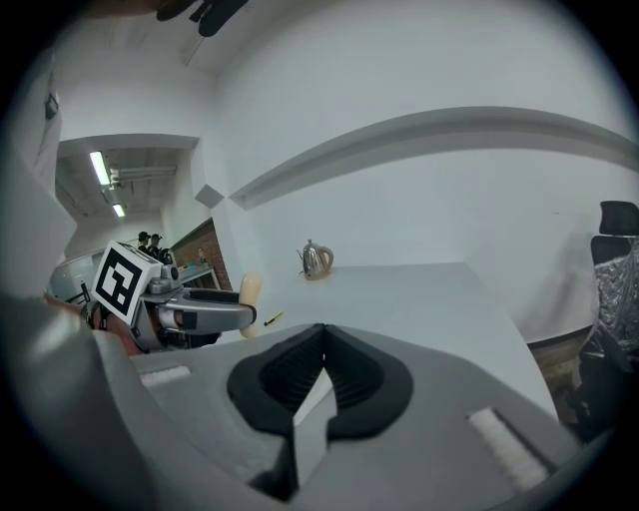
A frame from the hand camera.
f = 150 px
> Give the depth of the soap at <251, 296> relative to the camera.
16.8 centimetres
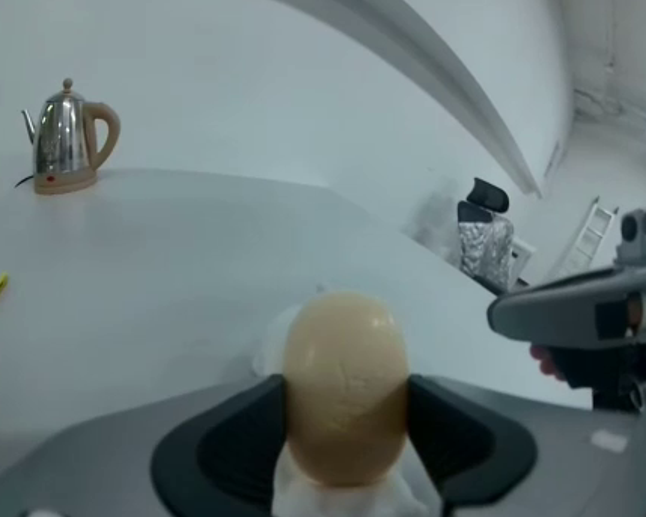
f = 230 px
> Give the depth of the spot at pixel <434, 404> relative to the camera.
6.4 centimetres
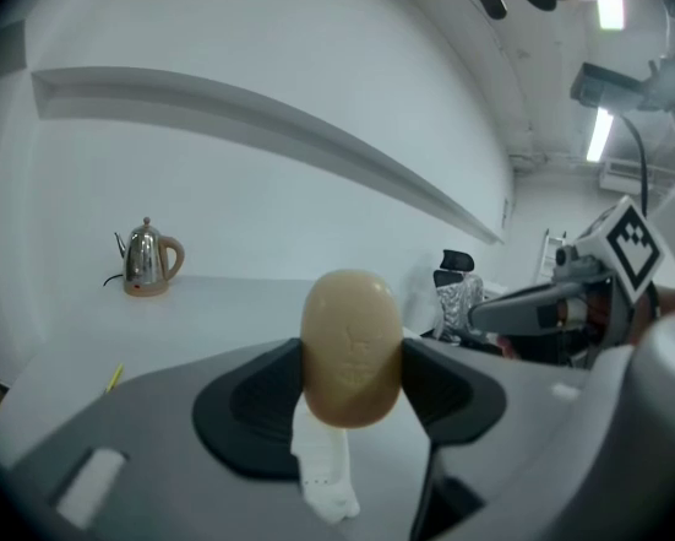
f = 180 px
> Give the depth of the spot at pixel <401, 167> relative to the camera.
88.3 centimetres
